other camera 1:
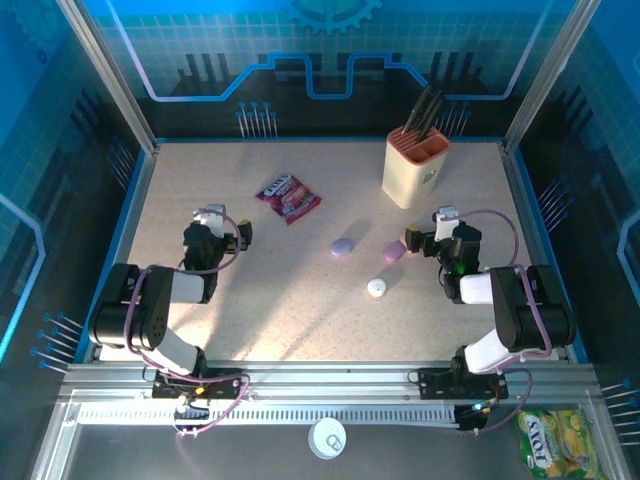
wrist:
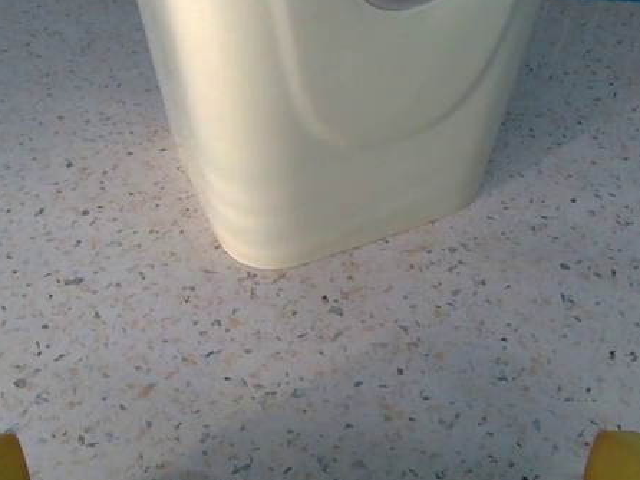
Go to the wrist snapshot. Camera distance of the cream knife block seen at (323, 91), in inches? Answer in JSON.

{"result_in": 6.4}

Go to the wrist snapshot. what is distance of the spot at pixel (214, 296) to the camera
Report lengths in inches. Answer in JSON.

{"result_in": 8.2}

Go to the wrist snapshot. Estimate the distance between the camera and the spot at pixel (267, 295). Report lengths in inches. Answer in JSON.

{"result_in": 8.2}

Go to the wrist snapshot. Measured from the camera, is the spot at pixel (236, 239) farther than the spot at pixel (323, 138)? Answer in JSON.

{"result": true}

